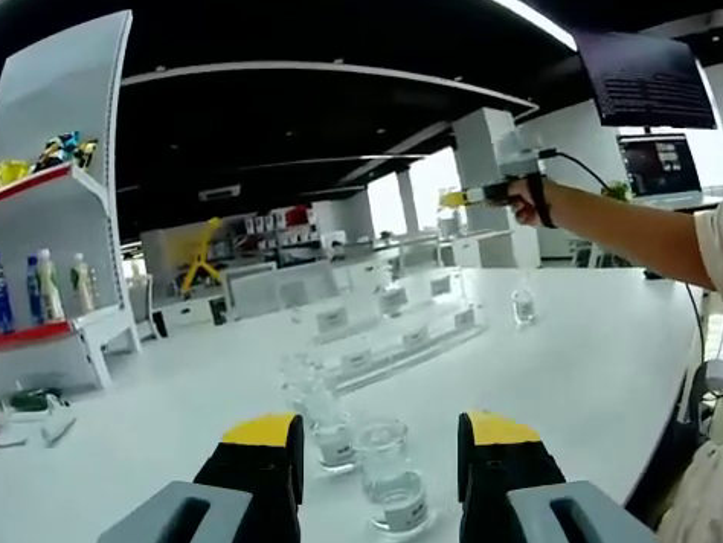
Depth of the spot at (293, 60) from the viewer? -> 2.50 meters
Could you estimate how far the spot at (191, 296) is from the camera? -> 2.38 meters
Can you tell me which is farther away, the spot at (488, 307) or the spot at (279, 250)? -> the spot at (279, 250)
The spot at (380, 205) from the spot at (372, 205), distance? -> 0.15 meters
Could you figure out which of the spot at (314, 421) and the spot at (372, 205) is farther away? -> the spot at (372, 205)
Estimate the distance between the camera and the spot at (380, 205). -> 5.49 meters
